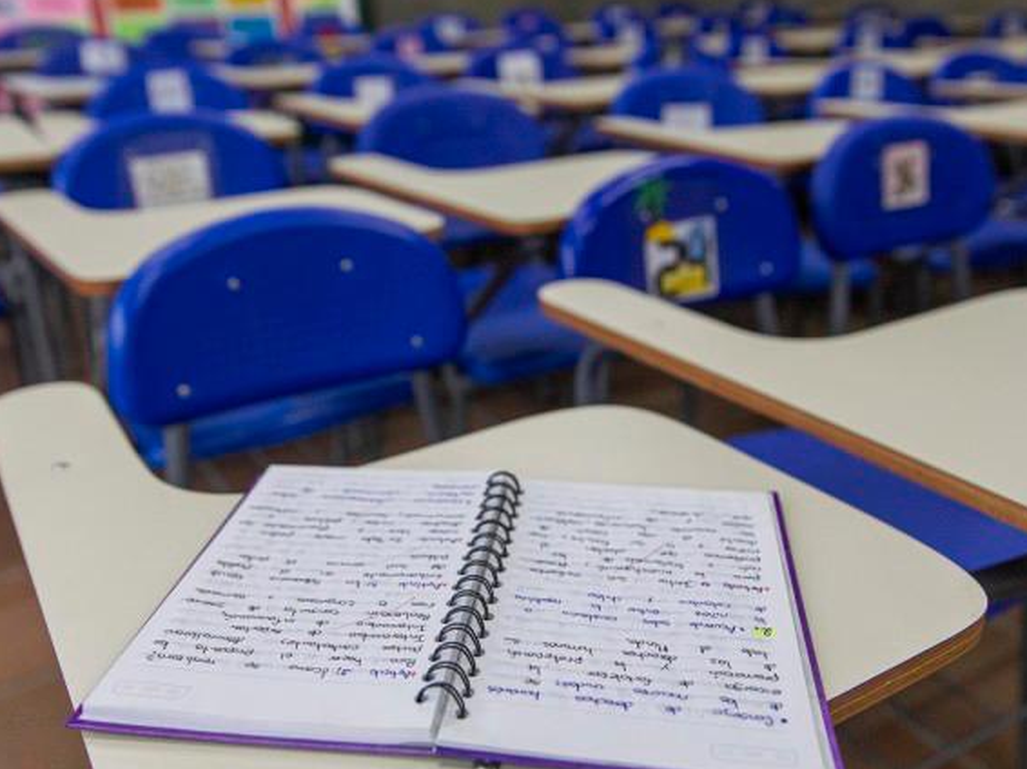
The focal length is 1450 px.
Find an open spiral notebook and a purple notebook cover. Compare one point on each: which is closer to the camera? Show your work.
Open spiral notebook: at (490, 630), depth: about 67.2 cm
Purple notebook cover: at (536, 764), depth: about 60.6 cm
Comparison: 60.6 < 67.2
Closer to the camera: purple notebook cover
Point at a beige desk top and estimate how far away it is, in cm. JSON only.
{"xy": [155, 227], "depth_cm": 147.3}
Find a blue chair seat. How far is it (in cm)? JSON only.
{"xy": [891, 501], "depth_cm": 110.6}
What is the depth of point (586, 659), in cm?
65.4
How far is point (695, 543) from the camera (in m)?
0.737
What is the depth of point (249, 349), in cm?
111.8
